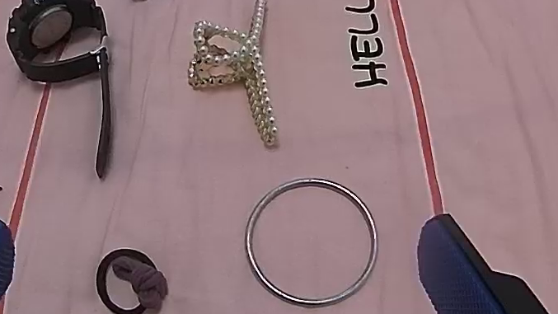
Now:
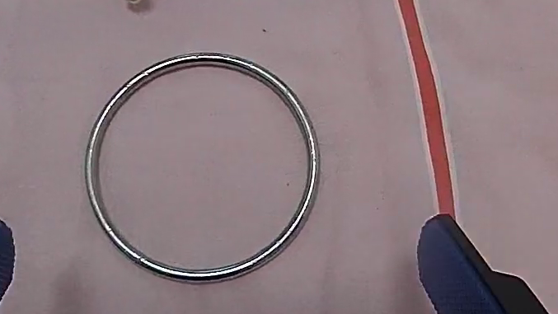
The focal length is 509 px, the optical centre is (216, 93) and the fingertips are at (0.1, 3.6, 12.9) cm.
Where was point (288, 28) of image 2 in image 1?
[359, 166]
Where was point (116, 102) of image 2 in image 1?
[261, 206]
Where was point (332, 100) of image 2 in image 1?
[382, 210]
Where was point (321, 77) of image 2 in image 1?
[376, 197]
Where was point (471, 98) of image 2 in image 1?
[461, 209]
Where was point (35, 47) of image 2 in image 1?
[201, 166]
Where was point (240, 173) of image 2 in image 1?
[334, 249]
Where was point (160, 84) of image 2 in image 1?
[287, 196]
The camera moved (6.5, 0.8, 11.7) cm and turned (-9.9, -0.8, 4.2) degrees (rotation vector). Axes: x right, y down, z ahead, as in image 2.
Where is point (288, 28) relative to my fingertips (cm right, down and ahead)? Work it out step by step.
Same point in image 1: (359, 166)
Lens distortion: too large to triangulate
Depth by eye ≈ 17.2 cm
Right of the camera = (x - centre x) · depth / focal length = (288 - 216) · 17.2 / 509 = 2.4 cm
Down from the camera = (y - centre y) · depth / focal length = (28 - 93) · 17.2 / 509 = -2.2 cm
Offset = (right, down, depth) - fingertips = (2.4, -2.2, 17.2) - (0.1, 3.6, 12.9) = (2.3, -5.8, 4.3) cm
Between the fingers? no
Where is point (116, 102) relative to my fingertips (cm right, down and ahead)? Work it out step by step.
Same point in image 1: (261, 206)
Lens distortion: small
With the camera's turn undone = (261, 206) rotated by (9.9, 0.8, -4.2) degrees = (272, 113)
Parallax in x = 272 - 116 = 156 px
Pixels from centre = 272 - 216 = 56 px
Depth = (focal length · move right - pixels from centre · move ahead) / parallax = (509 · 6.5 - 56 · 11.7) / 156 = (3308.5 - 655.2) / 156 = 2653.3 / 156 = 17.0 cm
Right of the camera = (x - centre x) · depth / focal length = (116 - 216) · 17.0 / 509 = -3.3 cm
Down from the camera = (y - centre y) · depth / focal length = (102 - 93) · 17.0 / 509 = 0.3 cm
Offset = (right, down, depth) - fingertips = (-3.3, 0.3, 17.0) - (0.1, 3.6, 12.9) = (-3.4, -3.3, 4.1) cm
Between the fingers? no
